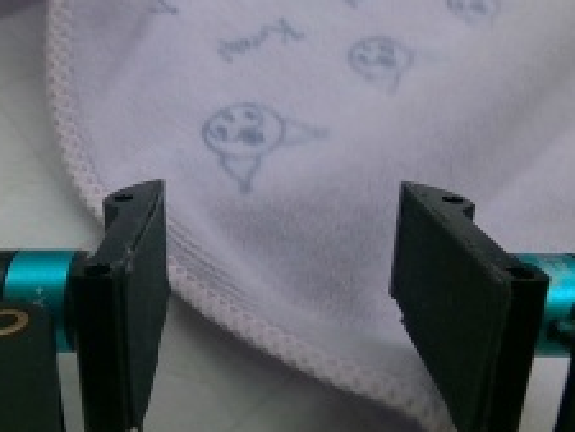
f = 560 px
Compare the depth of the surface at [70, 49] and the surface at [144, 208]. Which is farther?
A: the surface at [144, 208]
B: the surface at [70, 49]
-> B
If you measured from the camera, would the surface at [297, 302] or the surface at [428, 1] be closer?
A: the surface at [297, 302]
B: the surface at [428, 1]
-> A
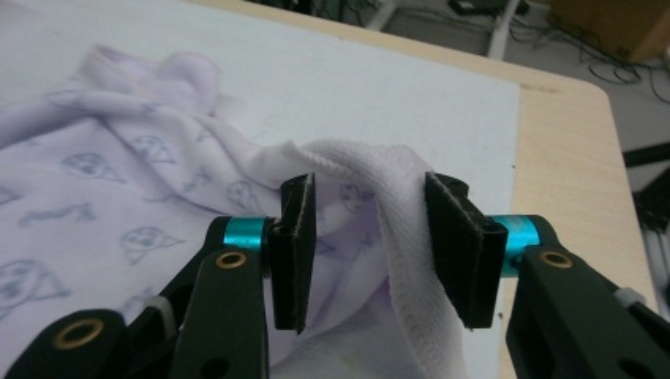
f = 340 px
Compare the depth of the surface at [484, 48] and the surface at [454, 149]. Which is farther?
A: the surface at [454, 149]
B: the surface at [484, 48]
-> B
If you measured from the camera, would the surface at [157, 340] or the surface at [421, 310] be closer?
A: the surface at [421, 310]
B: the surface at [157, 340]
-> B
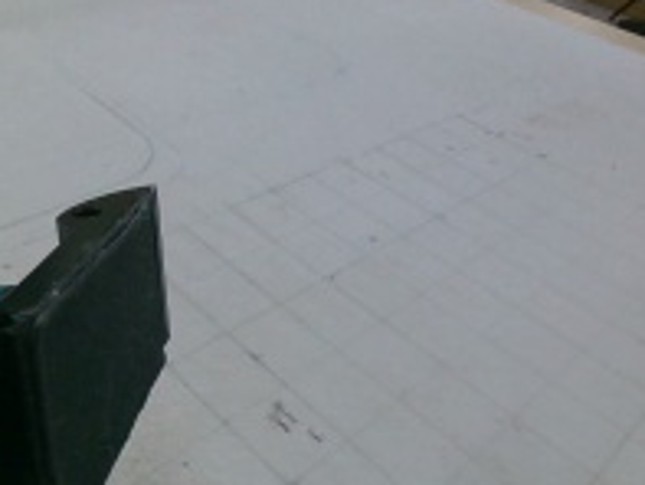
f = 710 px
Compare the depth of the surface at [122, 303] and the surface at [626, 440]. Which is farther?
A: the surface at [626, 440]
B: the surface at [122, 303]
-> A
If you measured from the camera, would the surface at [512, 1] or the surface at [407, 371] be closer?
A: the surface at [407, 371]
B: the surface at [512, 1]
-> A
